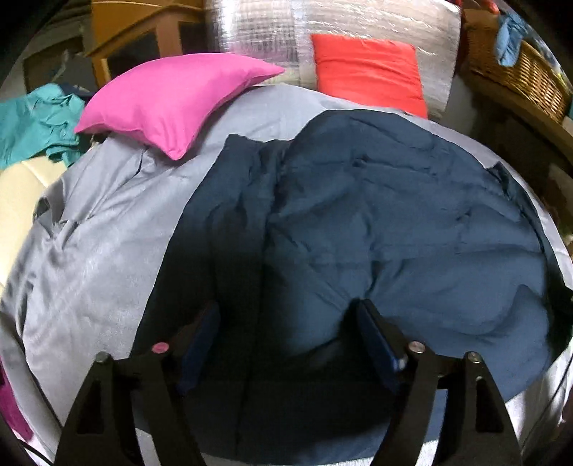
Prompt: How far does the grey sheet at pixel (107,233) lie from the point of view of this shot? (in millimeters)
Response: 225mm

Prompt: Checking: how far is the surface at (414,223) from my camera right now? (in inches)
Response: 5.1in

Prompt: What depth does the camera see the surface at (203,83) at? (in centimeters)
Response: 27.9cm

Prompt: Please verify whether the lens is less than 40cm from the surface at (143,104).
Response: yes

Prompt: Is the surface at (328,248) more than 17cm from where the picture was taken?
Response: no

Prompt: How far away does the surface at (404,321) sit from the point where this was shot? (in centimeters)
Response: 10.5cm

